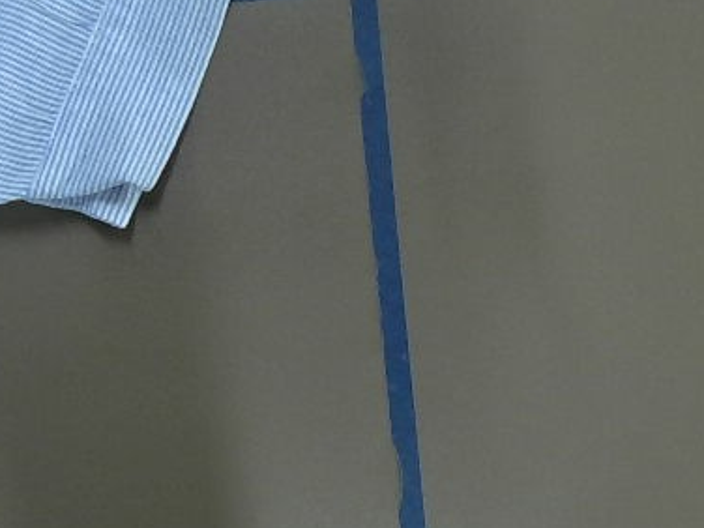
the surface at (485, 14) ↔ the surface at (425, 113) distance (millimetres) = 44
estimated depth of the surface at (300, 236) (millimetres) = 335
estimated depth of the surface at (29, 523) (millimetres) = 327
